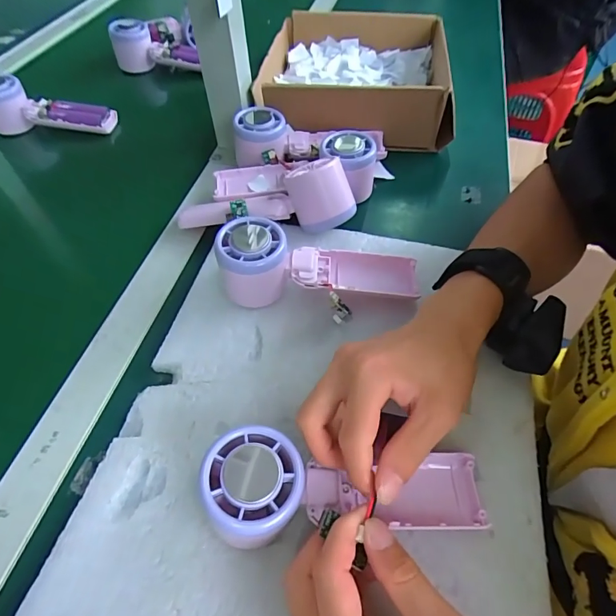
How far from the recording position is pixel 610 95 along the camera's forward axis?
0.286 metres

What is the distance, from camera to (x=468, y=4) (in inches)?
34.63

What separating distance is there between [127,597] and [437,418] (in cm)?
20.1

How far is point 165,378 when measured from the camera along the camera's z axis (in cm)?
32.8

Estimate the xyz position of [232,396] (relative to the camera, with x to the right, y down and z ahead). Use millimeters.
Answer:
(-55, 65, 306)

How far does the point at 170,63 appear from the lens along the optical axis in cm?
61.3

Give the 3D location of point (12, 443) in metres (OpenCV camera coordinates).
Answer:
(-0.525, 0.241, 0.747)

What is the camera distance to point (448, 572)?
24.0 centimetres

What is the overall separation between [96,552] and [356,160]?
0.364 metres

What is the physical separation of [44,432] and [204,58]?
0.378m

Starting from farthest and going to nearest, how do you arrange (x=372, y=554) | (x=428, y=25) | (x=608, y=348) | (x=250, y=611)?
(x=428, y=25) → (x=608, y=348) → (x=250, y=611) → (x=372, y=554)

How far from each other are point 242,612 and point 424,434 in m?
0.140

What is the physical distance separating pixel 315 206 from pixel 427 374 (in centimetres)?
21.7

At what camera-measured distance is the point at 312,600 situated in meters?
0.200

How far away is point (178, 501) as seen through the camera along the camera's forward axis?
26.6cm

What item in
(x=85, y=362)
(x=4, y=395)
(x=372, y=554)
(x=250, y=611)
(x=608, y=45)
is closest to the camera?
(x=372, y=554)

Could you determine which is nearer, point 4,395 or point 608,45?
point 4,395

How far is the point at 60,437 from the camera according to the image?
0.301 meters

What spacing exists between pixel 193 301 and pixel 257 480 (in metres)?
0.180

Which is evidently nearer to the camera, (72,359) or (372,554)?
(372,554)

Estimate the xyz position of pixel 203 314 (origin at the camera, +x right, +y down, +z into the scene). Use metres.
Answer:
(-0.087, 0.005, 0.352)

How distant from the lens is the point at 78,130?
529 mm

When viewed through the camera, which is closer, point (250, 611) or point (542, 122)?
point (250, 611)
